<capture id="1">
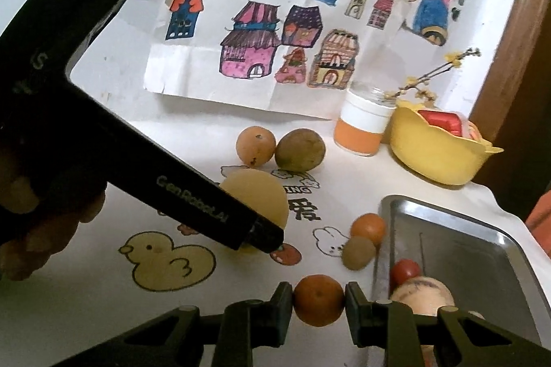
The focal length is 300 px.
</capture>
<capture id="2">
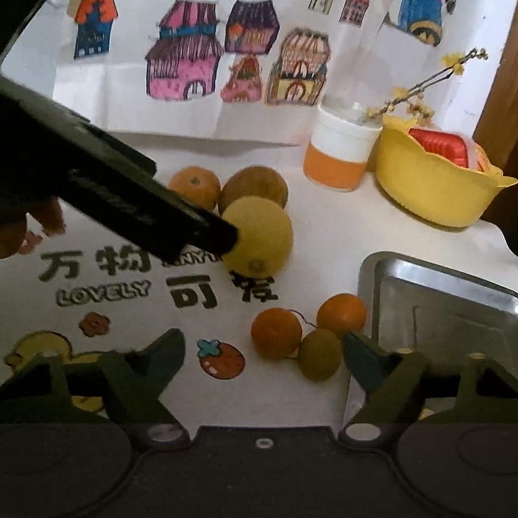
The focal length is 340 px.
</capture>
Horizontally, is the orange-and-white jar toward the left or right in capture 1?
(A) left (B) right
(B)
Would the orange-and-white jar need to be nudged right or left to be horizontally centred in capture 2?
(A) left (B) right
(A)
